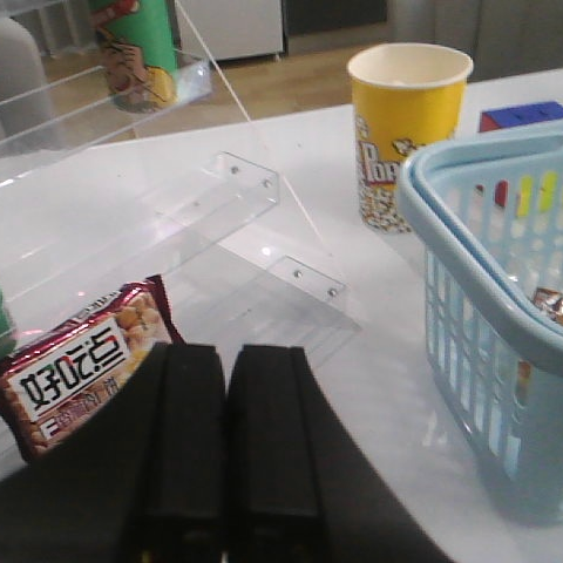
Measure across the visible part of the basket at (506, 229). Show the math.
True span ≈ 26.6 cm
Edges: (500, 131), (500, 507)
Span in pixels = 507 - 131 = 376 px
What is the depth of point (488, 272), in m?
0.314
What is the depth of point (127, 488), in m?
0.070
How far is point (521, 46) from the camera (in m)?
1.578
